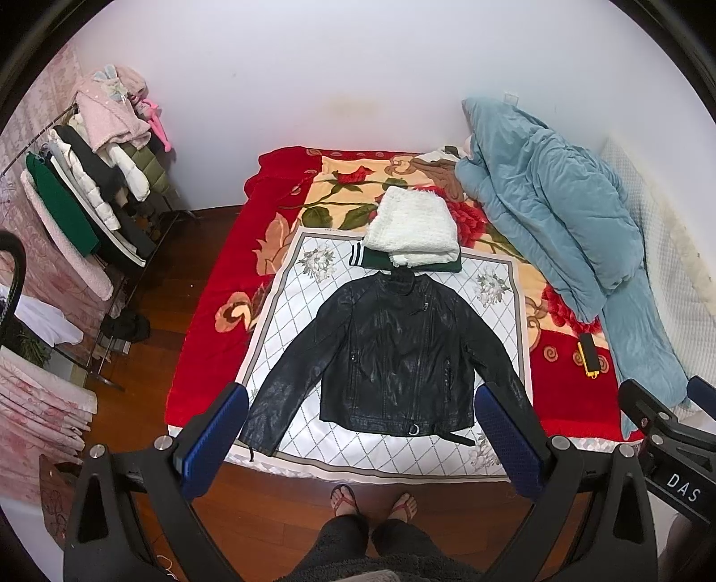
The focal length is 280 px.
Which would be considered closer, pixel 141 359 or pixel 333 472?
pixel 333 472

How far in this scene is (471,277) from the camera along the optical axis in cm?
92.5

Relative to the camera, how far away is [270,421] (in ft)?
2.211

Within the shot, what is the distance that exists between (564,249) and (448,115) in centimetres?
89.3

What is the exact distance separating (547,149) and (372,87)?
0.866 metres

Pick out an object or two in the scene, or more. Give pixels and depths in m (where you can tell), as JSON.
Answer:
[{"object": "white knit", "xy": [412, 228], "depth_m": 0.851}, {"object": "loaded clothes rack", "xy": [90, 197]}, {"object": "yellow-and-black phone", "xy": [587, 356], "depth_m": 0.754}, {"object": "crumpled blue quilt", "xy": [560, 215], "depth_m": 0.826}, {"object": "black leather jacket", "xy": [394, 354], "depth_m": 0.777}, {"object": "white diamond-patterned cloth", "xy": [291, 305], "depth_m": 0.873}]

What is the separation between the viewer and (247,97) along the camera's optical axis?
1.059 meters

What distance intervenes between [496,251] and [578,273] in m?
0.355

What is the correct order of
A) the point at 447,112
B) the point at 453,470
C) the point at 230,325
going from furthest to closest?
1. the point at 447,112
2. the point at 230,325
3. the point at 453,470

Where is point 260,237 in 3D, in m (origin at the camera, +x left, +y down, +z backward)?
(0.405, -0.267, -1.024)

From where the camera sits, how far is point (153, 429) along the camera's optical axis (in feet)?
3.275

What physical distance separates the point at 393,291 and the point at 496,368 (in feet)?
1.332

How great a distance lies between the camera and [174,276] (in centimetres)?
148.5

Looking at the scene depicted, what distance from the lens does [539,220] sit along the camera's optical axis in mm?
885

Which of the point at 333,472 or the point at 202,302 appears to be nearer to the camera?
the point at 333,472

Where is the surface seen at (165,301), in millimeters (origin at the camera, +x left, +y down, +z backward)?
(1210, -21, -1388)

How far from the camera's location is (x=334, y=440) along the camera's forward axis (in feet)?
2.154

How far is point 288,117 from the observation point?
119.6cm
